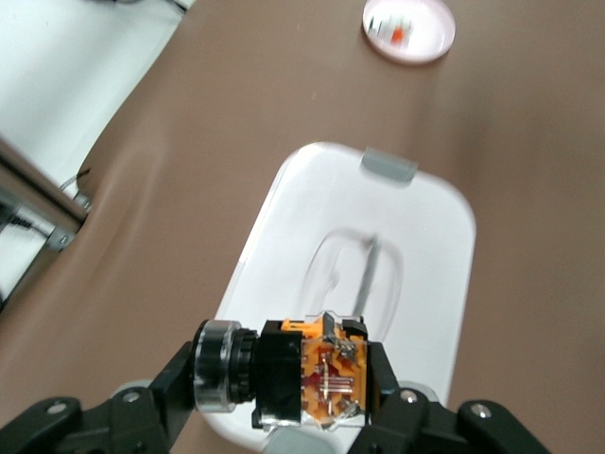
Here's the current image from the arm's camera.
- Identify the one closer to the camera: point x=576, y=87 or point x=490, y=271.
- point x=490, y=271
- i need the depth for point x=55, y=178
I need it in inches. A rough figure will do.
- 22 in
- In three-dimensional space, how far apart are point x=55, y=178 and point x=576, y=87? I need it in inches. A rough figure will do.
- 37 in
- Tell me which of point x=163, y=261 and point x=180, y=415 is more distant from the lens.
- point x=163, y=261
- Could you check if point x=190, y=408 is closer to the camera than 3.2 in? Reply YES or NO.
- NO
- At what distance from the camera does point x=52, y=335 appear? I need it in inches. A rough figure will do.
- 19 in
